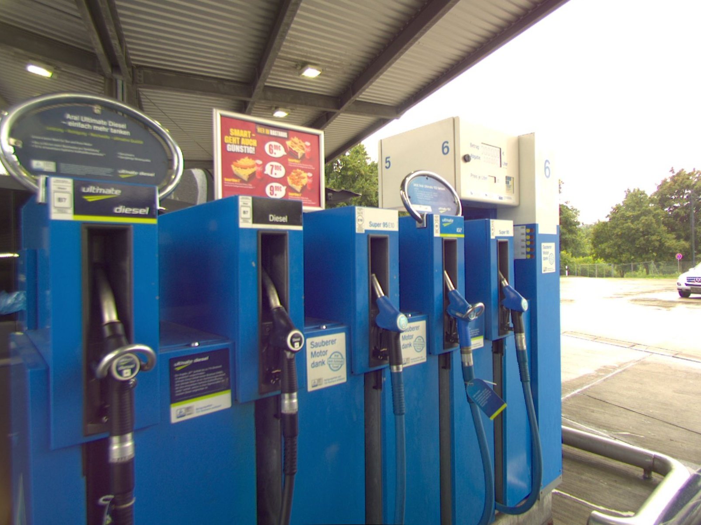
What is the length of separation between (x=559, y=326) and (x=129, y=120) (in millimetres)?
9931

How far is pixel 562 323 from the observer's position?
9859 millimetres

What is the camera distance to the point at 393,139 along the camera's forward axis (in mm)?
2236

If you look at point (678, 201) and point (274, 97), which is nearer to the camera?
point (274, 97)

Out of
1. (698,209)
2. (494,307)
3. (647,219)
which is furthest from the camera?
(698,209)

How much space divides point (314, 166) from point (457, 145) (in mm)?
765

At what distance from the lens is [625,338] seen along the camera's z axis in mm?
8135

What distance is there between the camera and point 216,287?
2.43 metres

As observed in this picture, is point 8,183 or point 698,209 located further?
point 698,209

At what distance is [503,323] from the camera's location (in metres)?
10.2

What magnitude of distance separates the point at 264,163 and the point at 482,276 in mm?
30899

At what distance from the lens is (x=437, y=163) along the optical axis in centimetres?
197

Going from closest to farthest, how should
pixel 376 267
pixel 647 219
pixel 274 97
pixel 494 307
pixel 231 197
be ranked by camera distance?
pixel 231 197
pixel 274 97
pixel 376 267
pixel 494 307
pixel 647 219

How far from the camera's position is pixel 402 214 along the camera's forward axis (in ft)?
5.72

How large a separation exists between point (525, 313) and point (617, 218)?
49229 mm

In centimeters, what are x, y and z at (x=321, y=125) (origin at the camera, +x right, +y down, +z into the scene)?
(-10, -46, 151)

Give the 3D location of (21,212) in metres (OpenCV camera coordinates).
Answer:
(-1.47, -0.22, 1.97)

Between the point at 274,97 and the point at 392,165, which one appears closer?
the point at 274,97

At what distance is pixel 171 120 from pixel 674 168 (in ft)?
216

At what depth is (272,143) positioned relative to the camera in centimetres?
143

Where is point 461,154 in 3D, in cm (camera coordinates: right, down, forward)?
(50, -47, 195)

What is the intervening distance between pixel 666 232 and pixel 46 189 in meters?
57.4

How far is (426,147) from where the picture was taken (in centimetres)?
199
